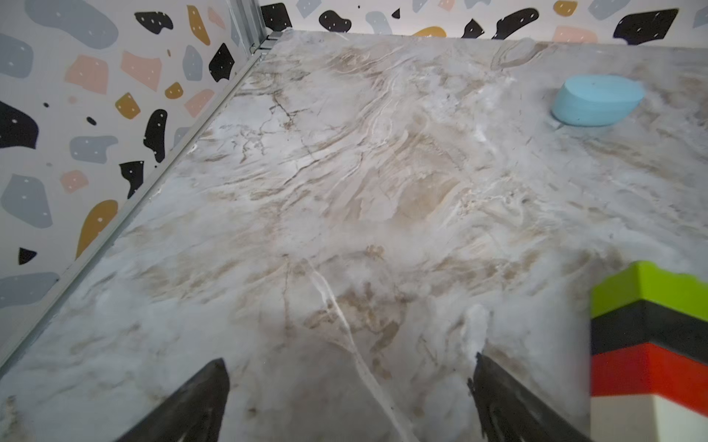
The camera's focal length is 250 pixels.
Which has the lower depth value, the spot at pixel x=488, y=210 or the spot at pixel x=459, y=289?

the spot at pixel x=459, y=289

I need to know which is nearer the camera, the spot at pixel x=328, y=186 or the spot at pixel x=473, y=108.

the spot at pixel x=328, y=186

Based on this photo, what's the distance between the spot at pixel x=431, y=107 and the spot at pixel x=328, y=186? Roughly is fine.

14 cm

